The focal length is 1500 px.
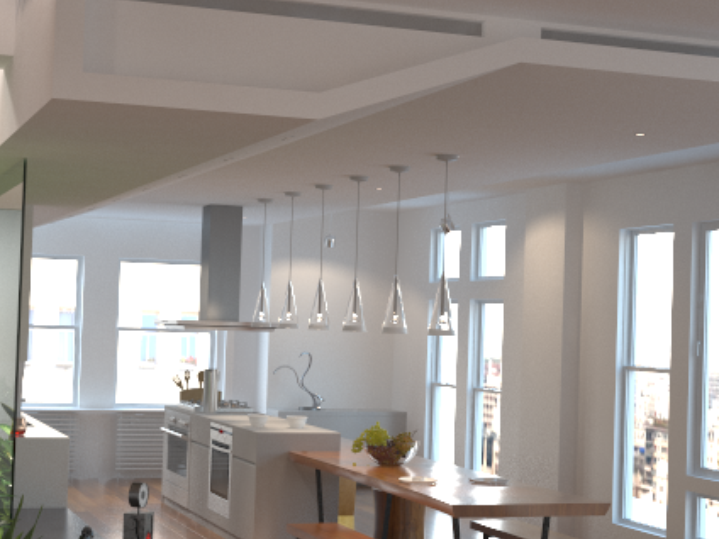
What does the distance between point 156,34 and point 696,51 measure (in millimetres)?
2083

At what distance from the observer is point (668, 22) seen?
5.39 meters

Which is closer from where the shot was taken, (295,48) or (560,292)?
(295,48)

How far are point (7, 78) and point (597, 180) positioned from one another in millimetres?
6093

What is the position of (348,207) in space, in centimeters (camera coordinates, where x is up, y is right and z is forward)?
(50, -9, 1224)

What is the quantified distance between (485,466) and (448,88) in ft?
25.0

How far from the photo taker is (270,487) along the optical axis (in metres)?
10.2

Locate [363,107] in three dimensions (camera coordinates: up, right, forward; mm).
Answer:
(559, 15, 5193)

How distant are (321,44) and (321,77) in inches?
4.4

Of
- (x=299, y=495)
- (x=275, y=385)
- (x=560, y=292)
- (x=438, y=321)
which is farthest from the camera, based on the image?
(x=275, y=385)

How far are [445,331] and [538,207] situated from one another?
12.9ft

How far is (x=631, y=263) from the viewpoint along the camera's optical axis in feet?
35.8

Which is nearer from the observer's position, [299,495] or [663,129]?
[663,129]

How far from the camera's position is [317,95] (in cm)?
502

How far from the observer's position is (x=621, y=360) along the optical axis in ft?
35.6

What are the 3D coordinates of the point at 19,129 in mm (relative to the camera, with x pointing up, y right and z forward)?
(516, -1255, 5571)

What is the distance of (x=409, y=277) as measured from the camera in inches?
582

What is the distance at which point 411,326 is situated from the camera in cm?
1469

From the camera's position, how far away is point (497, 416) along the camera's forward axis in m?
12.9

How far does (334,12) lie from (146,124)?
0.77m

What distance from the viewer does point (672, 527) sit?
10.0 m

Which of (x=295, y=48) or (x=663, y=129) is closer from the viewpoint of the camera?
(x=295, y=48)

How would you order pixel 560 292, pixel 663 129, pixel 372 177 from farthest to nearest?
pixel 560 292
pixel 372 177
pixel 663 129
